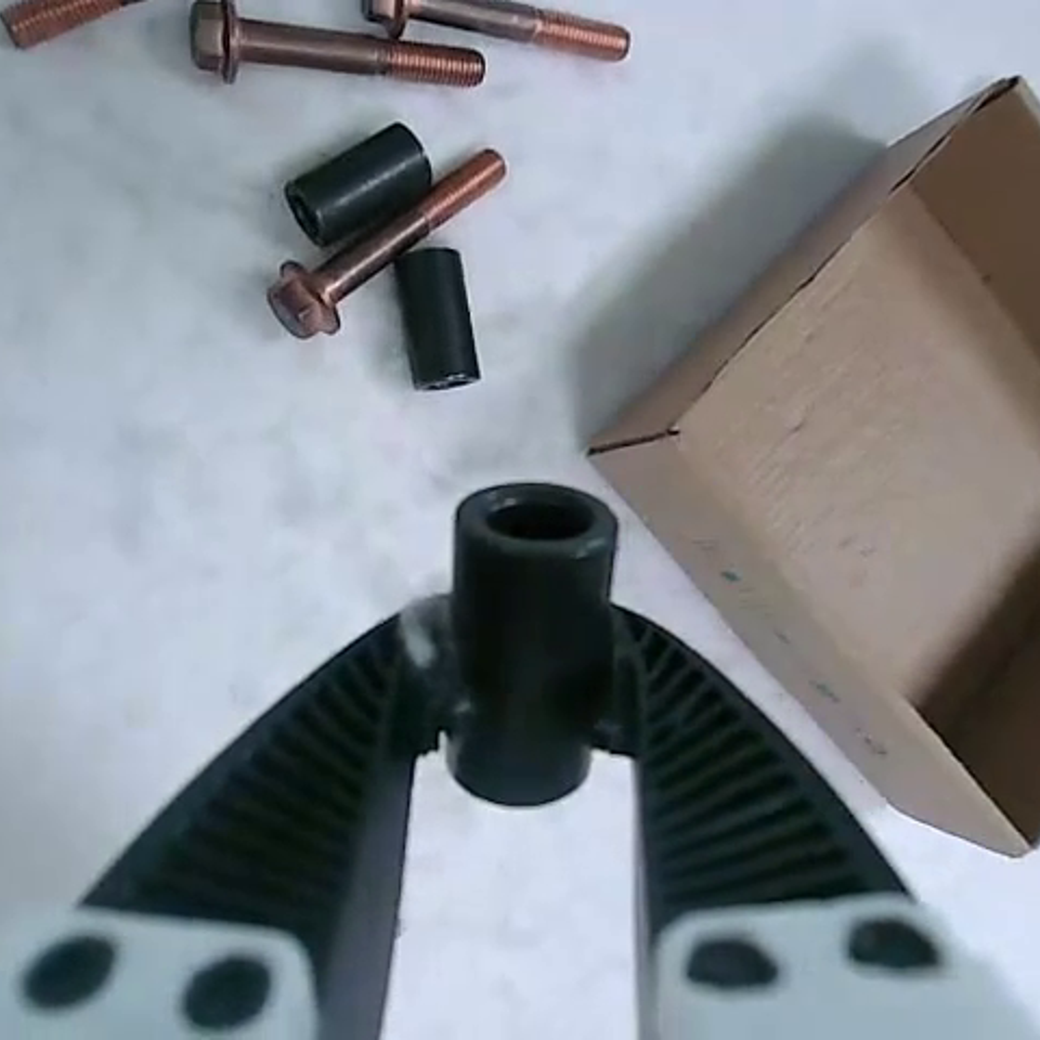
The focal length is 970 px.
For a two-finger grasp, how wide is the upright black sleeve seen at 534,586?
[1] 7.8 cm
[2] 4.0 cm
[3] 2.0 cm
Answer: 3
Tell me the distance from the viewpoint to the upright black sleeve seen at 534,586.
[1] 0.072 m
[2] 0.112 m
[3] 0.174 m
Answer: 2
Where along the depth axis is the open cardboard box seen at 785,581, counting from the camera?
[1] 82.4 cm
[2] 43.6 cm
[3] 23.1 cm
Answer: 3
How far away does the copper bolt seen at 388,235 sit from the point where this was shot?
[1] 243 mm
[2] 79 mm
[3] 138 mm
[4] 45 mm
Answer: 1
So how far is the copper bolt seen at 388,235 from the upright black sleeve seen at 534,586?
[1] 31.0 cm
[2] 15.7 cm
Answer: 2
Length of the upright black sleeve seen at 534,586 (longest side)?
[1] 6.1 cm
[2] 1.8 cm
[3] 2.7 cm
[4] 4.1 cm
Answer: 4
